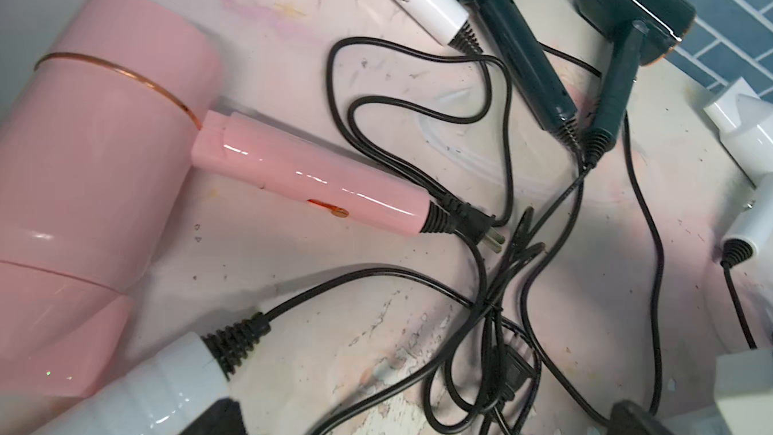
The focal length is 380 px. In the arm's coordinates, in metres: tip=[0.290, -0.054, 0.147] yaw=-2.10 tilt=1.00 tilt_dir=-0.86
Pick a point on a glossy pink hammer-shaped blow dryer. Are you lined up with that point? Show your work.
Glossy pink hammer-shaped blow dryer: at (69, 173)
Where the gripper would land if it went straight down: (314, 393)
Offset right in the picture ≈ -0.114 m
Offset up in the picture ≈ 0.074 m
Picture right, in the arm's axes = (cos(yaw), sin(yaw)) = (cos(-2.10), sin(-2.10)) = (-0.505, -0.863)
Picture up, in the arm's axes = (-sin(yaw), cos(yaw)) = (0.863, -0.505)
Move = offset right × picture right + offset up × picture up = -0.114 × (-0.505, -0.863) + 0.074 × (0.863, -0.505) = (0.121, 0.061) m
Goal = tip + move = (0.290, -0.054) + (0.121, 0.061) = (0.411, 0.007) m
Distance to move = √(0.121² + 0.061²) = 0.136 m
Lined up (within 0.02 m)? 0.136 ≥ 0.02, so no
